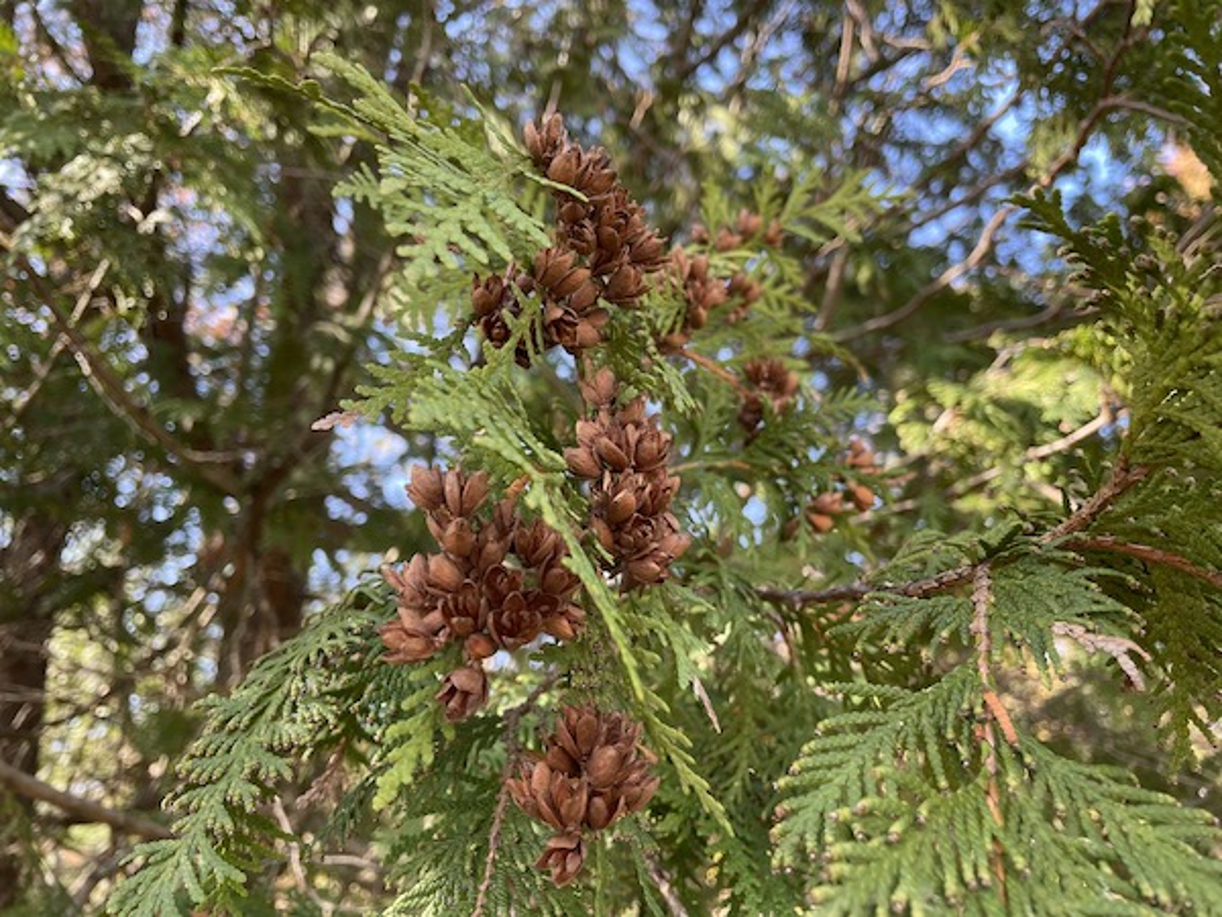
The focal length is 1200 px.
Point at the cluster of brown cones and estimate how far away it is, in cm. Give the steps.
Pixel: (477, 585)
Edge pixels: (465, 718), (483, 473)
Span in pixels = √((483 - 465)² + (718 - 473)²) = 246 px
Real span ≈ 3.7 cm
Distance = focal length × real span / span in pixels = 1200 × 3.7 / 246 = 18.0 cm
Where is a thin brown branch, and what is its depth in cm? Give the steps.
Pixel: (968, 573)
Edge pixels: (760, 598), (1147, 475)
Span in pixels = √((1147 - 760)² + (598 - 475)²) = 406 px
Real span ≈ 7.1 cm
Distance = focal length × real span / span in pixels = 1200 × 7.1 / 406 = 21.0 cm
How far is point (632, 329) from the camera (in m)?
0.23
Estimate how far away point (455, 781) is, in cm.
22.8
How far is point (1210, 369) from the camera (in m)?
0.19
